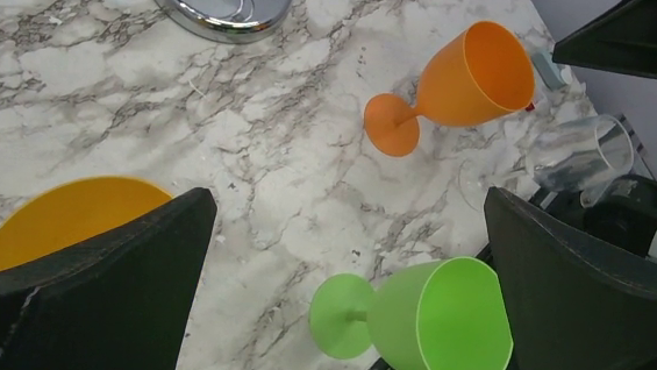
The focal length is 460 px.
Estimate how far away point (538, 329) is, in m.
0.10
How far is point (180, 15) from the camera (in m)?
0.42
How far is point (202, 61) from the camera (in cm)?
42.4
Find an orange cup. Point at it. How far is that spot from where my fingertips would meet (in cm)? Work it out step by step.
Where the fingertips would meet: pixel (349, 198), depth: about 14.9 cm
Orange cup: pixel (468, 97), depth: about 37.4 cm
Forward = object depth - fingertip depth = 37.4 - 14.9 = 22.5 cm
Right of the fingertips: about 8.7 cm
Down from the fingertips: about -5.5 cm
Straight-line distance = sqrt(forward^2 + right^2 + down^2) = sqrt(22.5^2 + 8.7^2 + (-5.5)^2) = 24.7 cm
